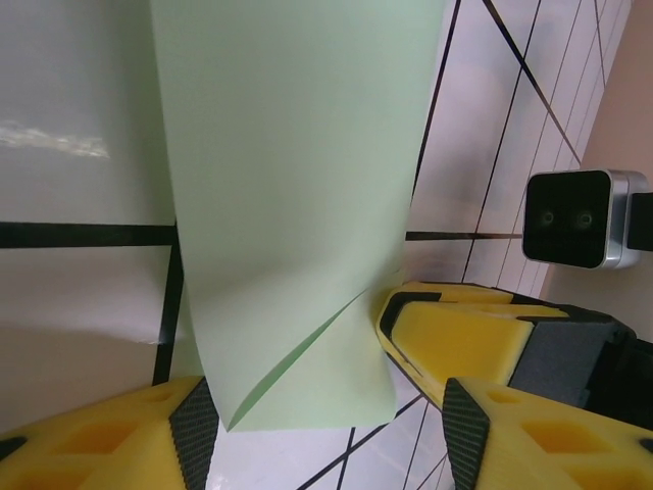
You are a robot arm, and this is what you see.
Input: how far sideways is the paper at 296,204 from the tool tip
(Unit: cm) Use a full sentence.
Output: In the left-right direction, the paper at 296,204 is displaced from the claw by 0.9 centimeters to the left.
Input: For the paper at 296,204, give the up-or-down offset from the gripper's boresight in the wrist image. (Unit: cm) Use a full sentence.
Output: To line the gripper up with the paper at 296,204 in its own frame, it must move 3.6 centimeters up.
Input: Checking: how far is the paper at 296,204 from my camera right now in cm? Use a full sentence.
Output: The z-distance from the camera to the paper at 296,204 is 10.4 centimeters.
